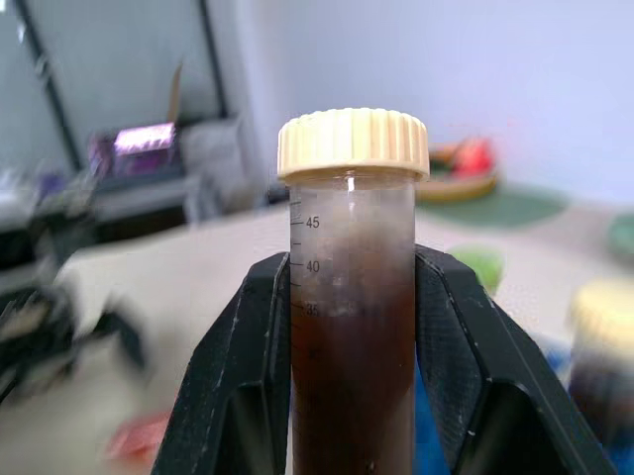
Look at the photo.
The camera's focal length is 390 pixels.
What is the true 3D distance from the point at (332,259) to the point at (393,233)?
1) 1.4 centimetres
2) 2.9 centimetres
1) 1.4 centimetres
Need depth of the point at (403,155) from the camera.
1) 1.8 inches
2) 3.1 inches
2) 3.1 inches
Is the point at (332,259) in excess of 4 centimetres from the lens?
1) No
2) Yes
2) Yes
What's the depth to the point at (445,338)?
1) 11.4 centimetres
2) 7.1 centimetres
2) 7.1 centimetres
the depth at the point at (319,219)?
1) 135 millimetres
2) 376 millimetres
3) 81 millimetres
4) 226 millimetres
3) 81 millimetres
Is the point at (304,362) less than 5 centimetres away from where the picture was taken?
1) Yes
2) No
2) No
